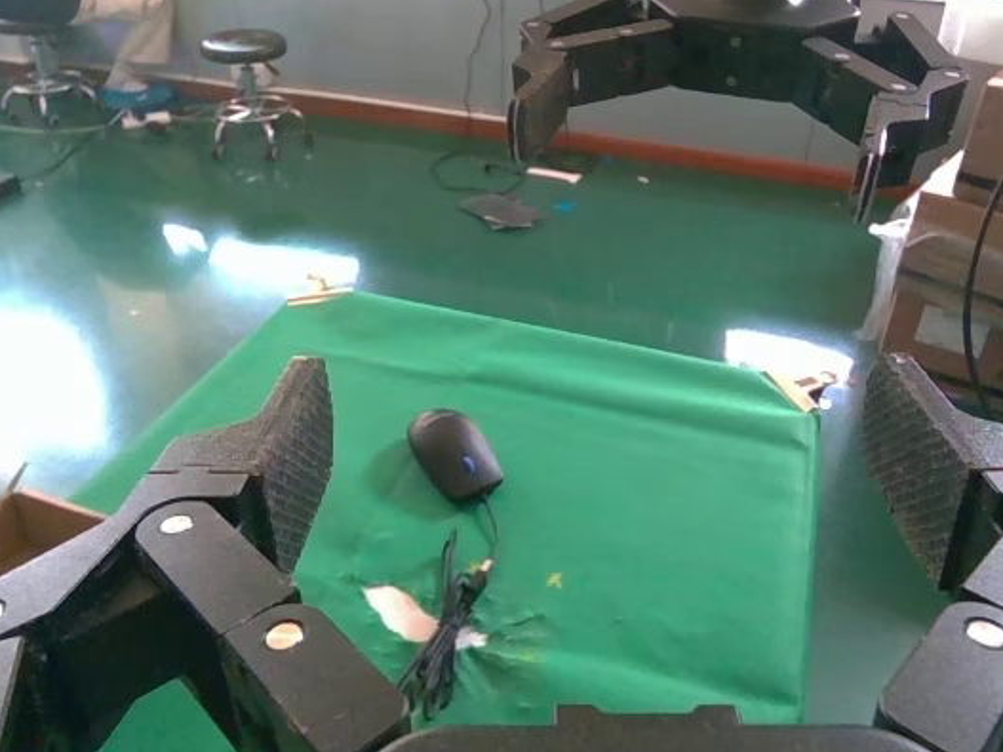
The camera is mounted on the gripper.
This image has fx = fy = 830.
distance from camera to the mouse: 69.6 centimeters
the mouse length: 9.4 centimeters
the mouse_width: 6.1 centimeters
